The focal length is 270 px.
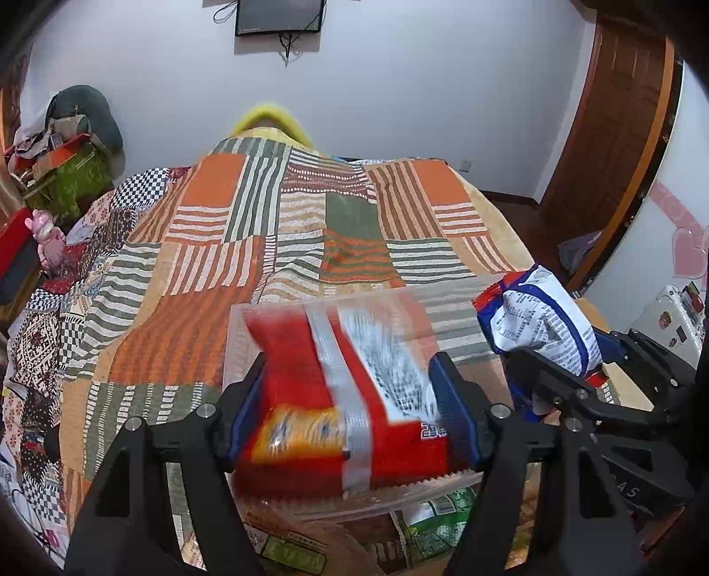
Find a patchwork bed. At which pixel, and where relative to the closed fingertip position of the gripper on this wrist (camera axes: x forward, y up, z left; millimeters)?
[288,222], offset (315, 144, 114)

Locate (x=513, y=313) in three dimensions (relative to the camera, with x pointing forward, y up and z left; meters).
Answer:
(0.131, -0.015, -0.086)

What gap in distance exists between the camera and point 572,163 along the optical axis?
141.8 centimetres

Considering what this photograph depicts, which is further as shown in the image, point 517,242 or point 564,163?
point 564,163

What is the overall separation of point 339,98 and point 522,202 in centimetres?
170.9

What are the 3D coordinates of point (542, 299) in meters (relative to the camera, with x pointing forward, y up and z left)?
(0.126, -0.007, -0.104)

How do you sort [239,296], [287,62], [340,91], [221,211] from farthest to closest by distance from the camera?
[340,91], [287,62], [221,211], [239,296]

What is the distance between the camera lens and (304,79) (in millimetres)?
1042

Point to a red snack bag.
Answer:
(341, 399)

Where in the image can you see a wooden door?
(621,133)

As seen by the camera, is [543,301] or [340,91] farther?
[340,91]

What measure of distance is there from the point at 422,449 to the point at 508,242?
1.730 feet

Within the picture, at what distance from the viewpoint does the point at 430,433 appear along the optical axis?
8.0cm

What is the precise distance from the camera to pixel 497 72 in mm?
1098

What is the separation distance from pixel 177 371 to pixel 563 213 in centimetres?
236.8

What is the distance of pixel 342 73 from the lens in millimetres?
1058

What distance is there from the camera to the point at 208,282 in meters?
0.370

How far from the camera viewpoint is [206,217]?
45.6cm

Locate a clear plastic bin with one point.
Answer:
[275,310]

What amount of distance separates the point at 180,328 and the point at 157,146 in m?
1.435

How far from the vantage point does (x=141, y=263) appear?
0.361 metres
